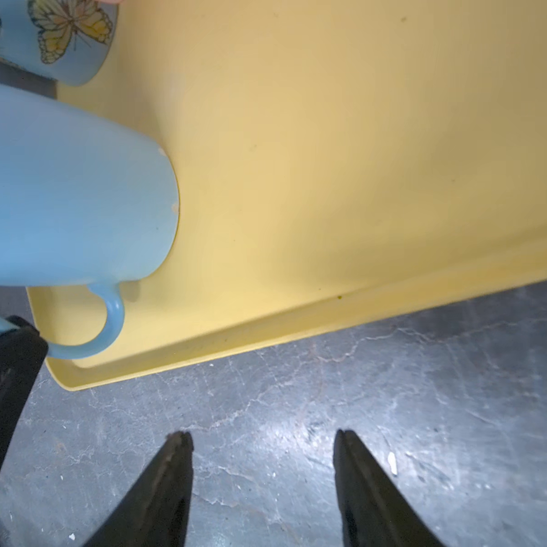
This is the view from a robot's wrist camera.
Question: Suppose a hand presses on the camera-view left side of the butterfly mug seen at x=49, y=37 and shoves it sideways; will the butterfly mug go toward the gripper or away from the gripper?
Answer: toward the gripper

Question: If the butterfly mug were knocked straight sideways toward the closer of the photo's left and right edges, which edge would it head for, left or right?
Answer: left

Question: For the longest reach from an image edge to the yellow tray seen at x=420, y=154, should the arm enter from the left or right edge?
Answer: left

